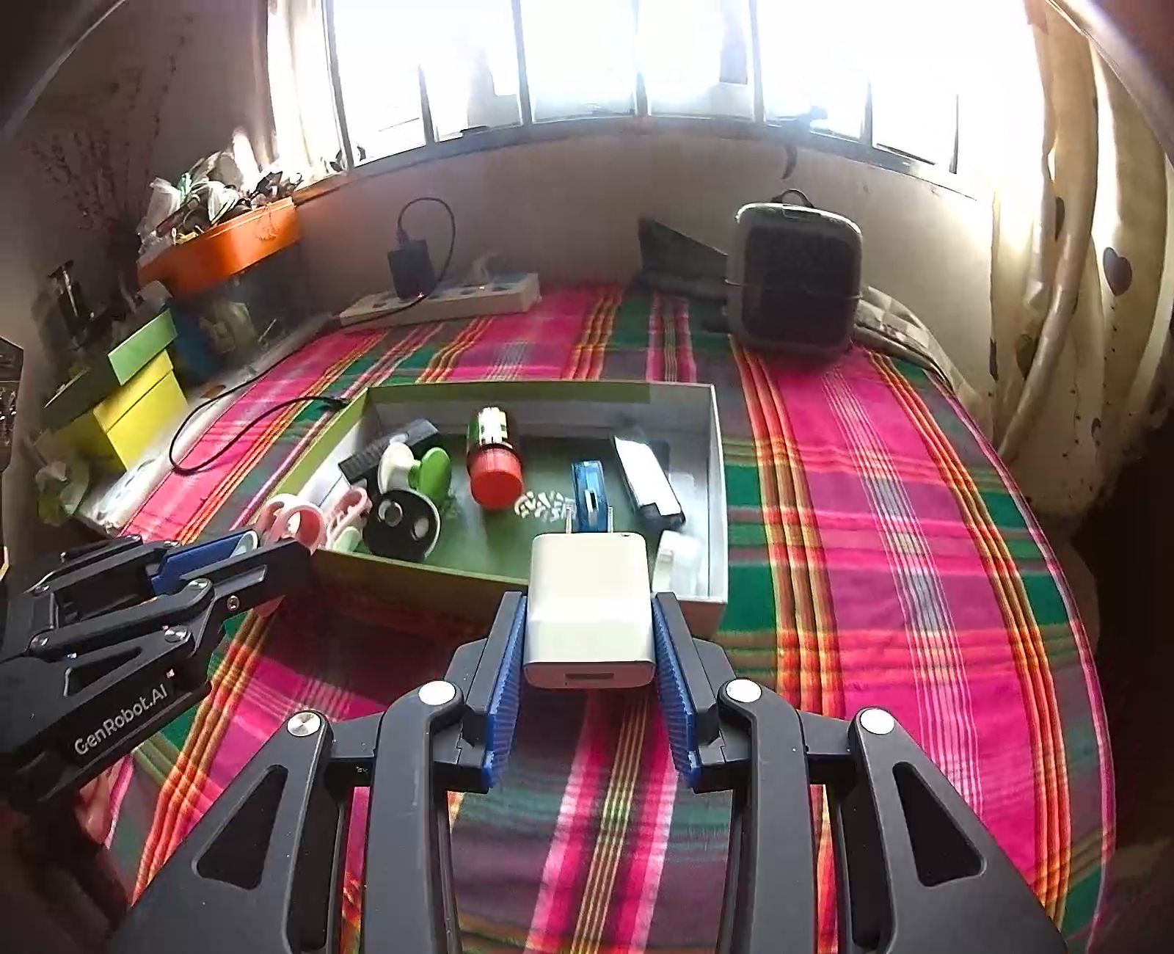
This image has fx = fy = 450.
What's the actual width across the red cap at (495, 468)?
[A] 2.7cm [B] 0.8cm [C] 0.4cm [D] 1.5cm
[A]
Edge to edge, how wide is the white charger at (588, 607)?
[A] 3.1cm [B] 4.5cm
[A]
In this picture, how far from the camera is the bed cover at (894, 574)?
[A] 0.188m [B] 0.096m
[A]
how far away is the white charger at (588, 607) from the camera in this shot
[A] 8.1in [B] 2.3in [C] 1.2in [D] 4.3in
[D]
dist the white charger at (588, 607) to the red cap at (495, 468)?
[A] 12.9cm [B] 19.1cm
[A]
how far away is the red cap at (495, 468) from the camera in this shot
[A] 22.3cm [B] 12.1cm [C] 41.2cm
[A]
